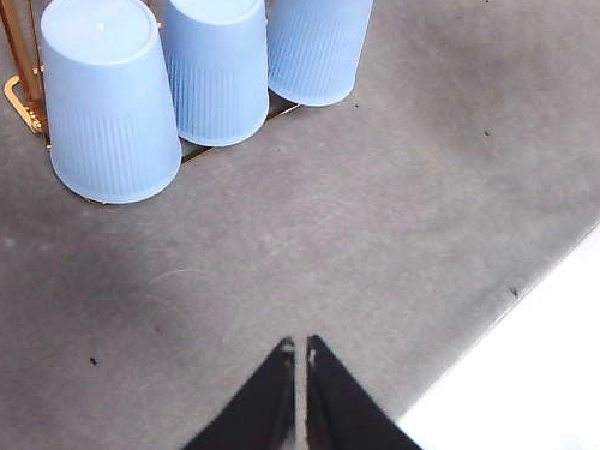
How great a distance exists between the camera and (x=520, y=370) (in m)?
0.410

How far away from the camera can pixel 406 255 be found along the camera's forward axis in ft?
1.423

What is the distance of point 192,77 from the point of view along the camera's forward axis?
339mm

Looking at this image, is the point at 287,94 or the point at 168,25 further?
the point at 287,94

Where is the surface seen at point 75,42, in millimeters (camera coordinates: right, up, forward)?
(-110, 89, 268)

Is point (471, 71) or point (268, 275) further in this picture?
point (471, 71)

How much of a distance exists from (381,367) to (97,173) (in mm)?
230

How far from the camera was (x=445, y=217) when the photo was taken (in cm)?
46.0

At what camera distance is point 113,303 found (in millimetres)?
364

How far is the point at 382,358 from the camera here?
390 mm

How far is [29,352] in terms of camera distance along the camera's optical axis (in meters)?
0.338

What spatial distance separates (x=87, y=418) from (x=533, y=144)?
1.458 feet

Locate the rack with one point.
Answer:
(10,21)

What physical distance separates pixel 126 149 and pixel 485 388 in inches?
11.67

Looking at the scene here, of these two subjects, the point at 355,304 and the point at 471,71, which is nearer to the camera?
the point at 355,304

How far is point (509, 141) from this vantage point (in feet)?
1.698

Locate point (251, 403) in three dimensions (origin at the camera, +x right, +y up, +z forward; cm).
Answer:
(-0.8, -3.0, 9.2)

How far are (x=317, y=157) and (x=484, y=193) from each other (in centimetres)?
15.3
